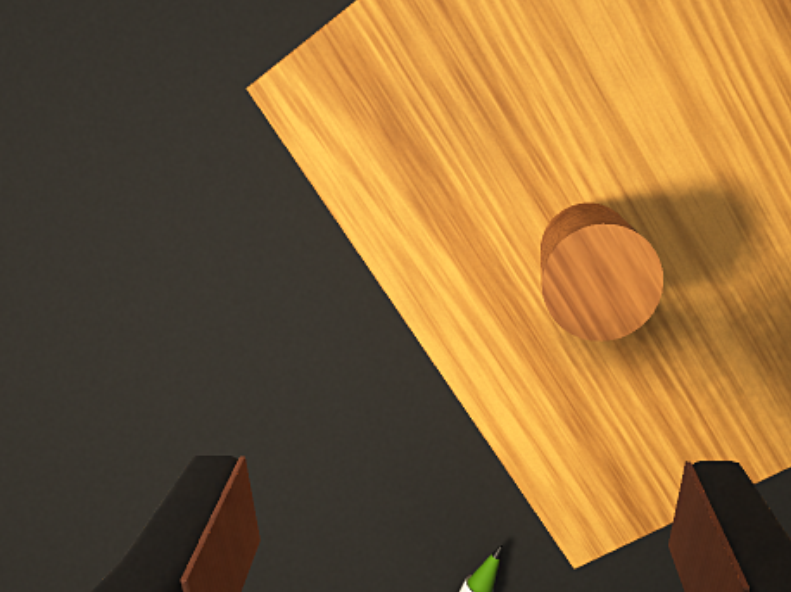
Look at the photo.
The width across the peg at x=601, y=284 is 3.0 cm.
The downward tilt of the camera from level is 73°.
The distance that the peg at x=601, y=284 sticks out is 5.7 cm.
